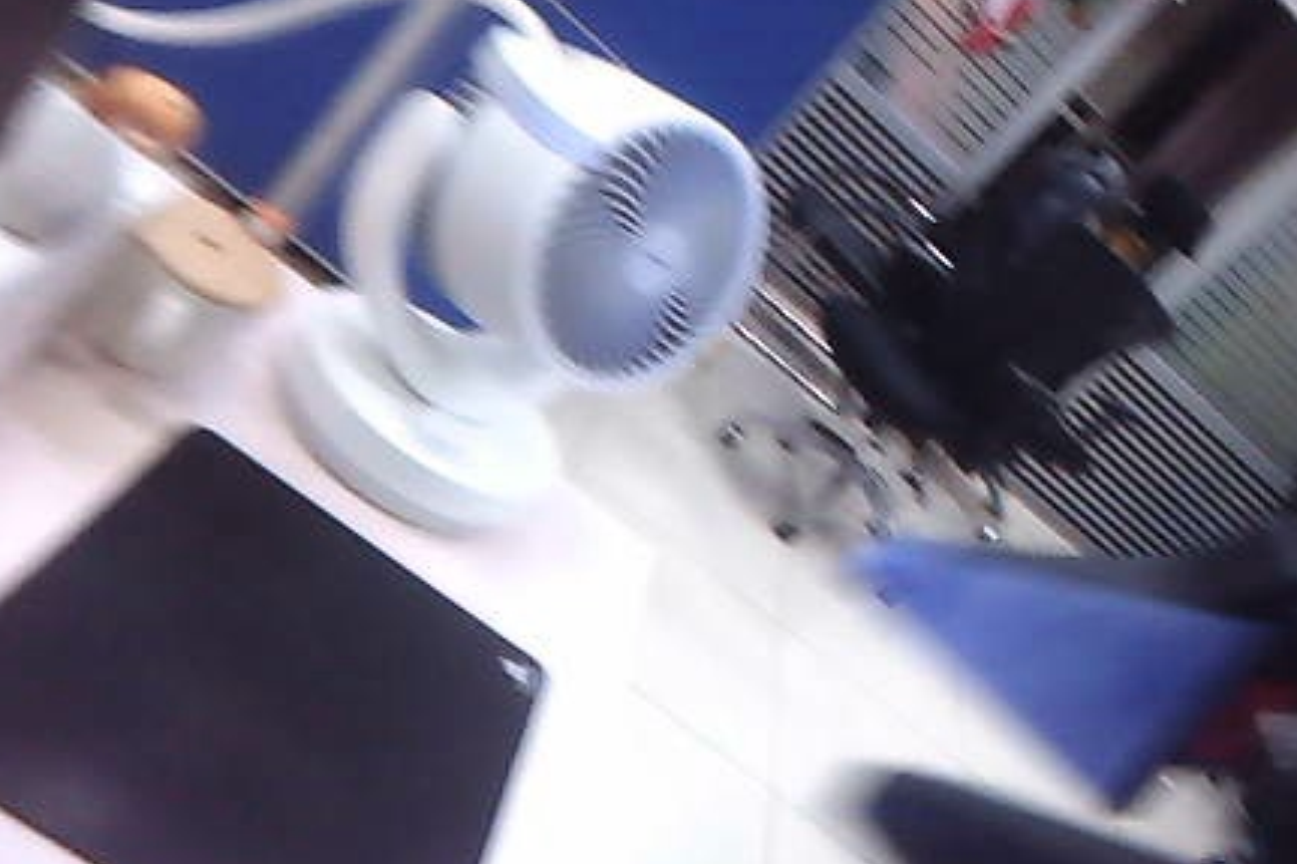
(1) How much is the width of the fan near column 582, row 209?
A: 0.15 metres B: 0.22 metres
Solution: B
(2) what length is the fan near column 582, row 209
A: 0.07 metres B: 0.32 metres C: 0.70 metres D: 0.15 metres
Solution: B
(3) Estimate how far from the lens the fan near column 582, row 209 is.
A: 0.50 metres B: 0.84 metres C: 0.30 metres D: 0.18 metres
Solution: B
